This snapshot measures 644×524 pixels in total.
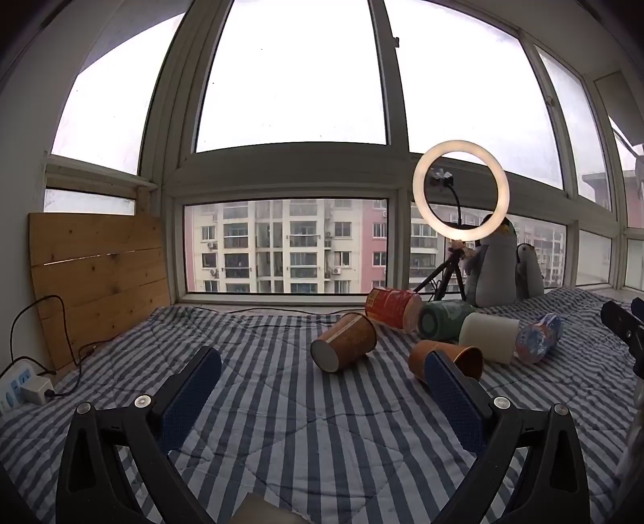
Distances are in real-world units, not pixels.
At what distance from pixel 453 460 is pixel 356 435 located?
101 millimetres

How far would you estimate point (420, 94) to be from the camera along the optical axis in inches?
25.24

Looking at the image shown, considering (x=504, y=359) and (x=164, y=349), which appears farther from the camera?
(x=164, y=349)

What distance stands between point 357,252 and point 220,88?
0.725m

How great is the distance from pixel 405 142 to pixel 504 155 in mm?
460

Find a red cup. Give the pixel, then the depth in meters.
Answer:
(393, 307), 0.463 meters

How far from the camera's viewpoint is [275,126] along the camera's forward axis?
24.92 inches

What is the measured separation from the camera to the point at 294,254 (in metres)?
0.742

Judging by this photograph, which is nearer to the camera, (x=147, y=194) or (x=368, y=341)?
(x=368, y=341)

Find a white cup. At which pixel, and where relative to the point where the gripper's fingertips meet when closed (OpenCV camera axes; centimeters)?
[489, 336], offset (25.9, 6.1, 18.5)

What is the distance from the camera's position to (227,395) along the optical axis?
267mm

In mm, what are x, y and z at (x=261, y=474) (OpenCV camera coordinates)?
(-52, 168, 155)

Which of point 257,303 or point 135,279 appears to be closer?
point 135,279

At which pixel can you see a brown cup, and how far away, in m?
(344,342), 0.334 m

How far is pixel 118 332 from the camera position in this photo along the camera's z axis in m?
0.417

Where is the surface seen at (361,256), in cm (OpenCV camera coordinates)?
(11.6, -5.5, 74.5)

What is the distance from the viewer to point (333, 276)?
0.757 m

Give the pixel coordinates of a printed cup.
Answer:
[539, 338]

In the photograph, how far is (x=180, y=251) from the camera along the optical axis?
2.293 ft

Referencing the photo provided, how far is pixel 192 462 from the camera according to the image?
0.497ft

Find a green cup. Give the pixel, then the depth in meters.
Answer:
(445, 320), 0.405 meters

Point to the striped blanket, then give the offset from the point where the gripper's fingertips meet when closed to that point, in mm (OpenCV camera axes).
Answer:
[282, 435], offset (-41, 126, 78)

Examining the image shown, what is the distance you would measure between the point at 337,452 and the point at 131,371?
1.040ft
